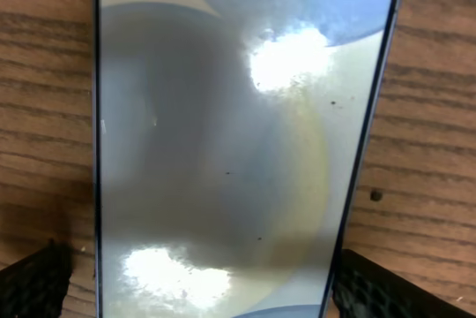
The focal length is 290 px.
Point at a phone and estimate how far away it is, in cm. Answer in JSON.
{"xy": [237, 80], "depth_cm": 8.2}
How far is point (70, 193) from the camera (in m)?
0.091
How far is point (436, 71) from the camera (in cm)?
8.4
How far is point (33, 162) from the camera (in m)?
0.089
